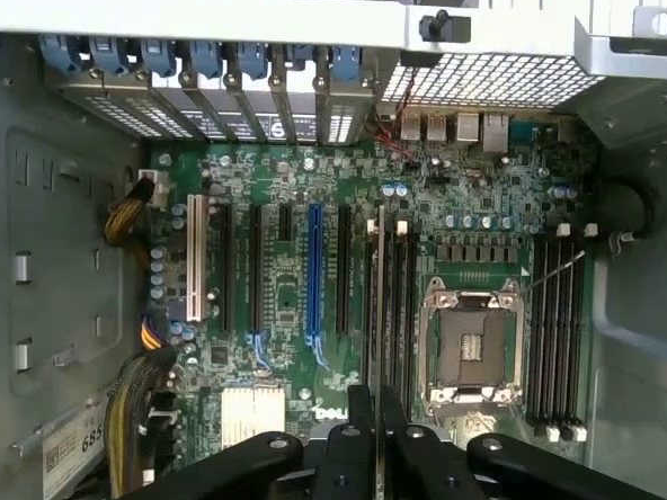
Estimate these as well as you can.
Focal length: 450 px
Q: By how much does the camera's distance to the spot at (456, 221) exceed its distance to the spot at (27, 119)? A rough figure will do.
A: 13 cm.
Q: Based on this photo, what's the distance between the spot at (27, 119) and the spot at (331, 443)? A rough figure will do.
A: Around 19 cm.
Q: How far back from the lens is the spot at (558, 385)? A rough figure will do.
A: 32 cm.
